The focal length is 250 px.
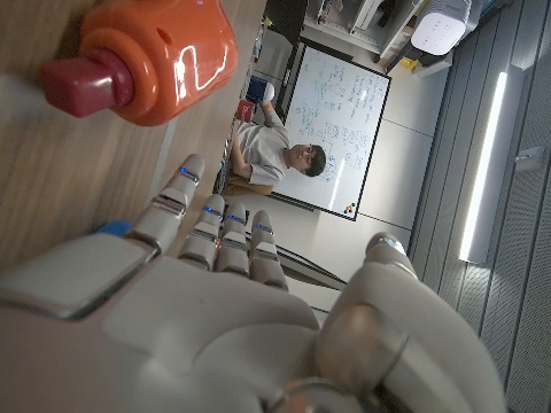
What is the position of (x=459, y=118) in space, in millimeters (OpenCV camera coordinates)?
(1514, -665, 2037)

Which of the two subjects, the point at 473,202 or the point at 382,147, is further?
the point at 382,147

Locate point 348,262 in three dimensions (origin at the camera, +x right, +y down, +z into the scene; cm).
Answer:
(65.4, 46.1, 223.3)

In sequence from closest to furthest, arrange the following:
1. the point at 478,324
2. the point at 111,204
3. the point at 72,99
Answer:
1. the point at 72,99
2. the point at 111,204
3. the point at 478,324

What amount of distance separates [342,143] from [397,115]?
68.6 cm

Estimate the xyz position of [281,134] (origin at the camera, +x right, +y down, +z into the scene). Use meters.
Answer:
(0.046, -0.450, 1.739)

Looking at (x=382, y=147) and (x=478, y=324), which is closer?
(x=478, y=324)

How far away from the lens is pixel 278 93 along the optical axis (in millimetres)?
2058

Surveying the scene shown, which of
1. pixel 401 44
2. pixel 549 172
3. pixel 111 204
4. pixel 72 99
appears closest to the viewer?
pixel 72 99

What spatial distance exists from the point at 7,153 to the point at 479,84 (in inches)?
103.16

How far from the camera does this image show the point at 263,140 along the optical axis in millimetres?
1669

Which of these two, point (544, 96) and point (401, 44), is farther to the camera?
point (401, 44)

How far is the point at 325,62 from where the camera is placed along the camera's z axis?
2.02 metres

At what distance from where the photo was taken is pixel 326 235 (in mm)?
2211

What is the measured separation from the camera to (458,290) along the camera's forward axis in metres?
1.67

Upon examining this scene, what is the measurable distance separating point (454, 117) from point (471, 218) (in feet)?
3.17

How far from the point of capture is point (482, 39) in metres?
2.00

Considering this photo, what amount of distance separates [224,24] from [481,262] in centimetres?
197.1

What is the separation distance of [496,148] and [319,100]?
1.22 meters

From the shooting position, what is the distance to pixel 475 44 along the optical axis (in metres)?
2.07

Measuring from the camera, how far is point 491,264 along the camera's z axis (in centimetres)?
149.0

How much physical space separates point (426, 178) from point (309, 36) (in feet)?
5.04

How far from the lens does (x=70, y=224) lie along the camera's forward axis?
0.15m
